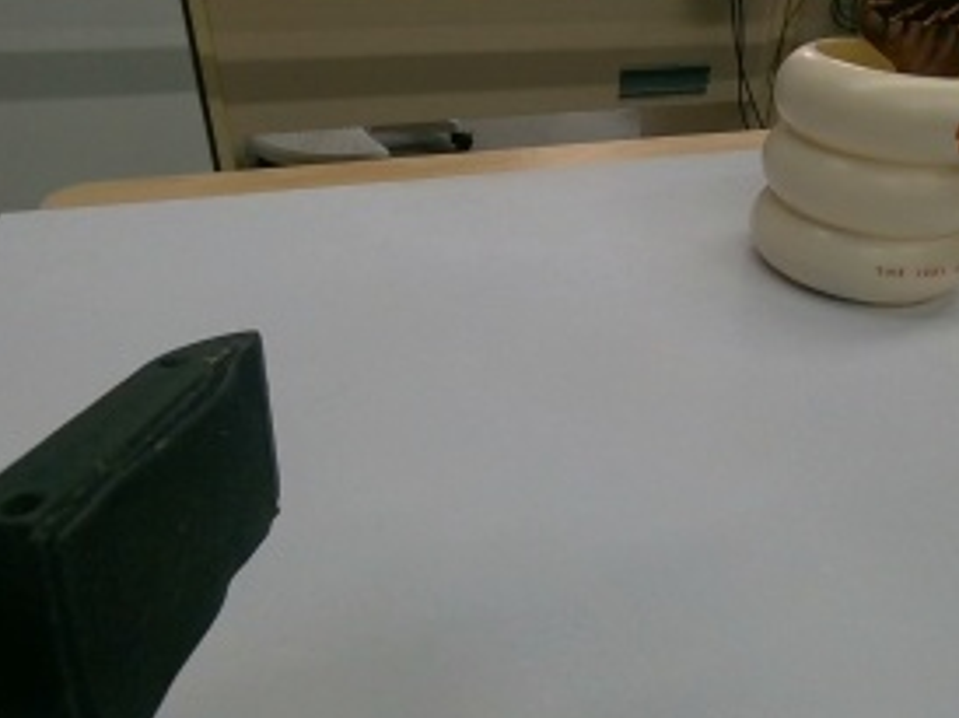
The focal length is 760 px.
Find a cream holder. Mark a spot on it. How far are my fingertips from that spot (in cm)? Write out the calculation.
Where the fingertips would meet: at (623, 355), depth ~ 11.2 cm
Cream holder: at (883, 141), depth ~ 29.6 cm
Forward = object depth - fingertip depth = 29.6 - 11.2 = 18.4 cm
Right of the fingertips ~ 12.0 cm
Down from the fingertips ~ -7.3 cm
Total distance = sqrt(forward**2 + right**2 + down**2) = sqrt(18.4**2 + 12.0**2 + (-7.3)**2) = 23.1 cm
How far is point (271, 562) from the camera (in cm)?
20.0
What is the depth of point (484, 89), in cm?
150.5
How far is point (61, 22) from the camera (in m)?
1.165
